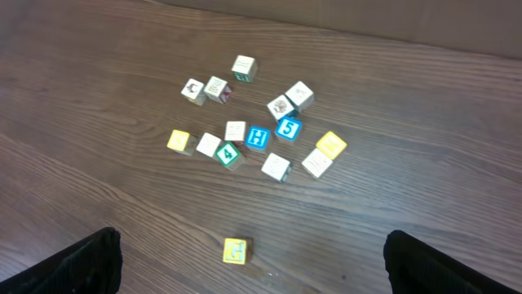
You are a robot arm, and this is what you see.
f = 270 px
Give me the fingertip distance to the yellow block near [330, 144]. Answer in a sentence.
I'd put it at 282mm.
Right or left: which way to slide the gripper toward the white cube near [299, 94]? Answer in a sentence.
I'd say right.
What is the projected distance from the fingertips to the white cube near [299, 94] along the approach direction? Tell me briefly.
Looks like 316mm.
